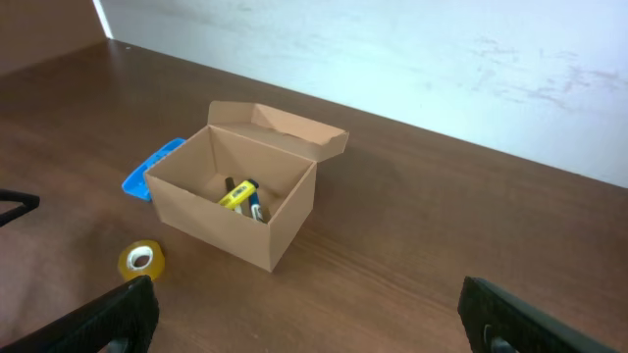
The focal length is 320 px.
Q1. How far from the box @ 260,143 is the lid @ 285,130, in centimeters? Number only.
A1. 12.7

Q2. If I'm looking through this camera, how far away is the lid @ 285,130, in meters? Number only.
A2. 0.601

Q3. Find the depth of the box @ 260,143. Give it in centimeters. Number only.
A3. 48.2

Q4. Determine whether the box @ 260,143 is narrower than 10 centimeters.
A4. No

